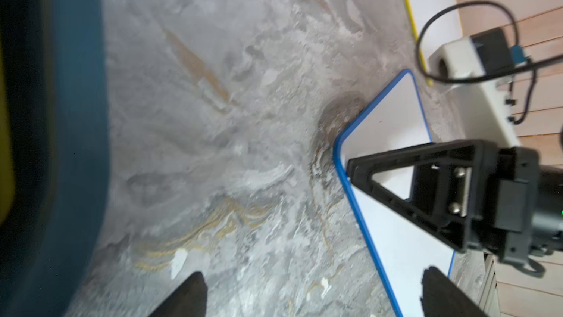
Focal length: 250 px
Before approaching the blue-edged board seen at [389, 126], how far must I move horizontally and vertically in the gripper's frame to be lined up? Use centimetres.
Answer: To center the blue-edged board seen at [389, 126] on the tool axis, the gripper moves 8.9 cm to the right and 3.5 cm down.
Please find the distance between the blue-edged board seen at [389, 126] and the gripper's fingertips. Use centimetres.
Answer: The blue-edged board seen at [389, 126] lies roughly 22.8 cm from the fingertips.
